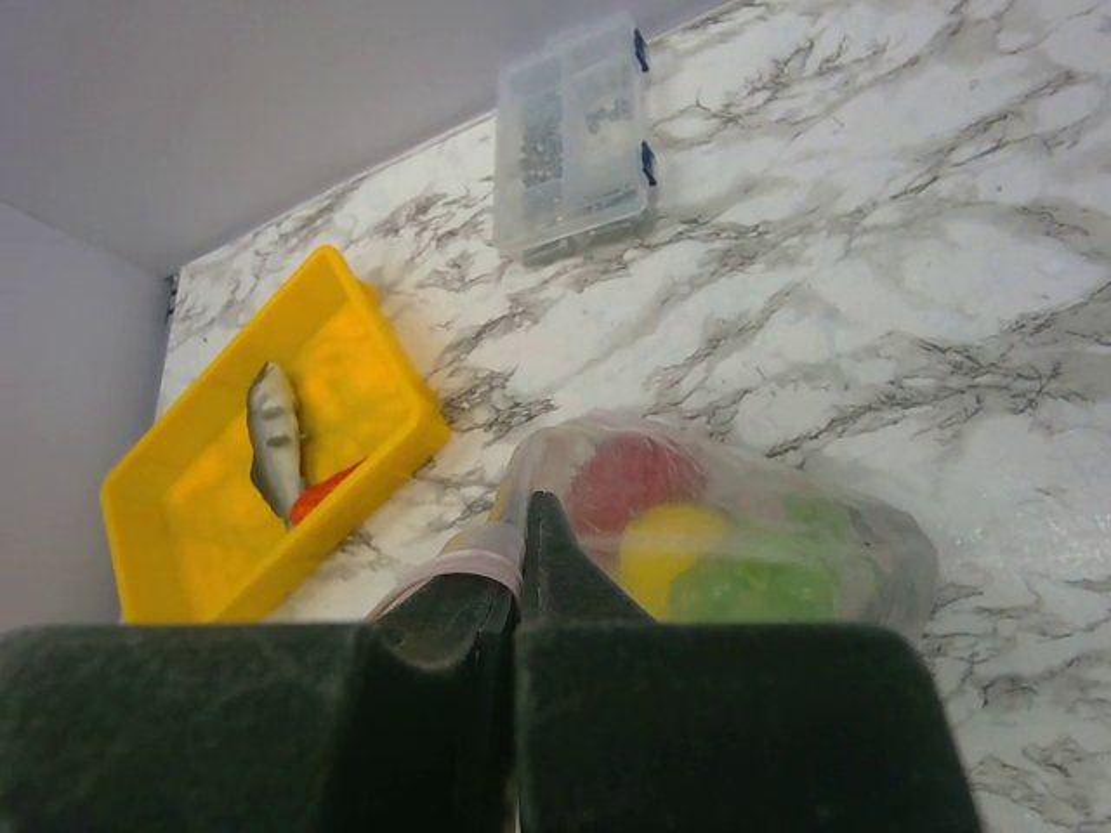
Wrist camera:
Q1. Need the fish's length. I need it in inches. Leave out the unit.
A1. 6.2

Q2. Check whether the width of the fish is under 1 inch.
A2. Nope

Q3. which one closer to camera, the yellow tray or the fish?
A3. fish

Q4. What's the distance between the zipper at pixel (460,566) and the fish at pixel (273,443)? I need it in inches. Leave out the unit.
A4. 23.3

